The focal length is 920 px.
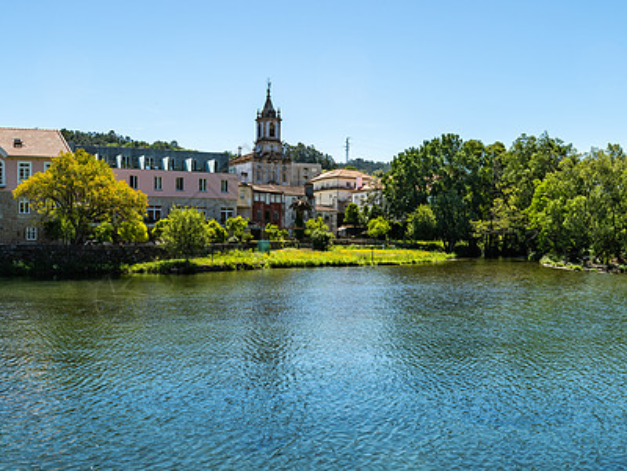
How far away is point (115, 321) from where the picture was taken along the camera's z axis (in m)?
33.3

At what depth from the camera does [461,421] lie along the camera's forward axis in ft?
65.2

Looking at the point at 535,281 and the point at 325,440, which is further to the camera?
the point at 535,281

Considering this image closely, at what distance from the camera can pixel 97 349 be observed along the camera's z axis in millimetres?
26854

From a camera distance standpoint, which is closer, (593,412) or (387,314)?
(593,412)

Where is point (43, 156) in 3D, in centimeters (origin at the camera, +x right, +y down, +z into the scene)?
(-1969, -577, 6528)

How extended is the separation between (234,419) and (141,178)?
5721 cm

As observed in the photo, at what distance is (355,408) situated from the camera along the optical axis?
67.9 feet

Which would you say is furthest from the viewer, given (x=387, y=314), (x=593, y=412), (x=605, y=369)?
(x=387, y=314)

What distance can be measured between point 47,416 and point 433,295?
29423 millimetres

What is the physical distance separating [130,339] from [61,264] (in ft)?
96.0

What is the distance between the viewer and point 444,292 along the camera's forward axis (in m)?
47.6

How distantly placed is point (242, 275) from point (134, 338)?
28.1 metres

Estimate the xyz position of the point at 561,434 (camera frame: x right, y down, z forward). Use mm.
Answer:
(4830, 3928, 19150)

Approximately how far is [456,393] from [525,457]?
500cm

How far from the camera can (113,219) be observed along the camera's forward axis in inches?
2363

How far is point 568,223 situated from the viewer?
227ft

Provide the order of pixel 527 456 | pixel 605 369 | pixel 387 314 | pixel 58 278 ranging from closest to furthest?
pixel 527 456, pixel 605 369, pixel 387 314, pixel 58 278

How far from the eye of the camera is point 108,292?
4432 centimetres

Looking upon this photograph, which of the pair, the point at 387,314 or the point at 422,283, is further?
the point at 422,283

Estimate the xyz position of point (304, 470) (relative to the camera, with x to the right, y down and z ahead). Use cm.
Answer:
(-19, 406, 1613)

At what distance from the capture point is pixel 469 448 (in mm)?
17896

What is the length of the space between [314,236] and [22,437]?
6098 centimetres
